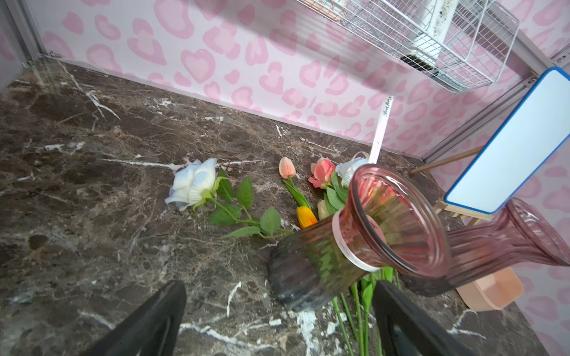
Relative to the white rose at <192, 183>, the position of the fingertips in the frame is lower.
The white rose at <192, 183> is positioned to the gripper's left.
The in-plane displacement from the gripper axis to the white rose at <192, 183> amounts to 0.126 m to the left and 0.051 m down.
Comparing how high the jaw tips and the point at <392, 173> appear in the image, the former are lower.
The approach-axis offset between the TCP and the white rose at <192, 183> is 0.194 m.
